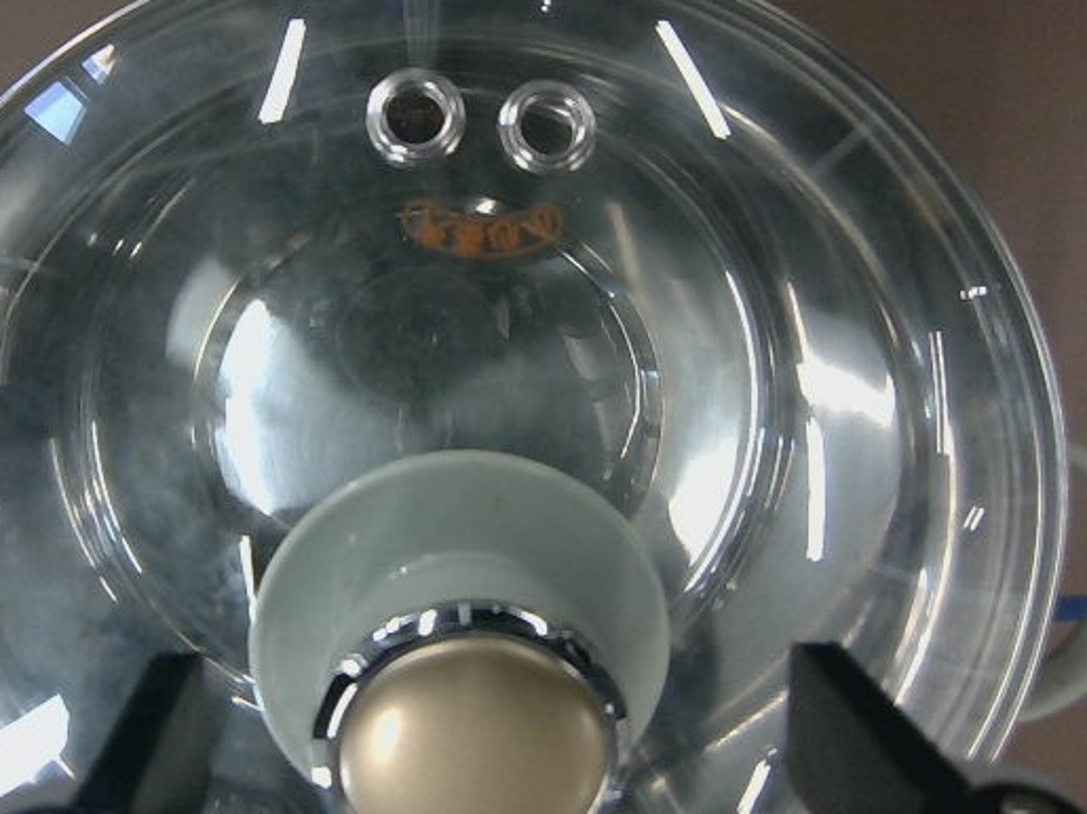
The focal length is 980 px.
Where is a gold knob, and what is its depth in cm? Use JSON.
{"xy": [475, 724], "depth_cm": 12.9}
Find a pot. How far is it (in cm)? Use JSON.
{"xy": [450, 264], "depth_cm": 24.1}
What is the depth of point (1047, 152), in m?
0.312
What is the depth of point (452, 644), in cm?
13.1
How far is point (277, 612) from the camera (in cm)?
15.4
